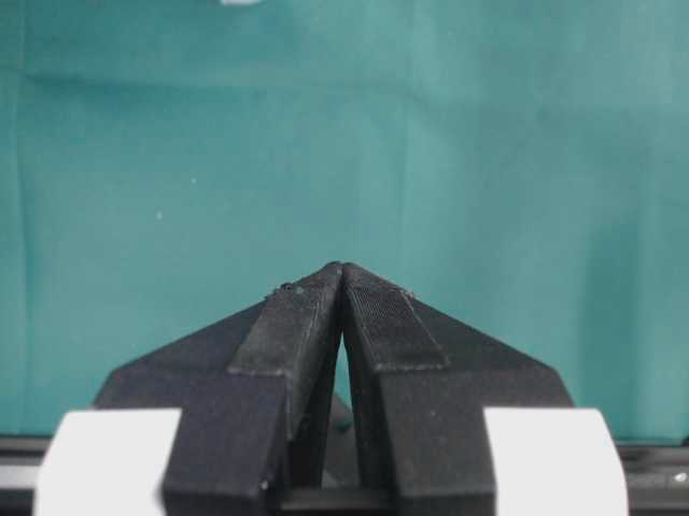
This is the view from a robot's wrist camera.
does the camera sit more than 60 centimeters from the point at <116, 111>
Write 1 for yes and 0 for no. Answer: 0
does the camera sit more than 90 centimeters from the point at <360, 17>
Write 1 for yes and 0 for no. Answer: 0
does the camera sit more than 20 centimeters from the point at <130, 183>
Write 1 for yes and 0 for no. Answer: 1
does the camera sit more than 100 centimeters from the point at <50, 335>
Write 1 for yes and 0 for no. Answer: 0
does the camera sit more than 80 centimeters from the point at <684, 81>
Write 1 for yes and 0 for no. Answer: 0
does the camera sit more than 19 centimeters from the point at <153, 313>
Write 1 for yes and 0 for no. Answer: 1
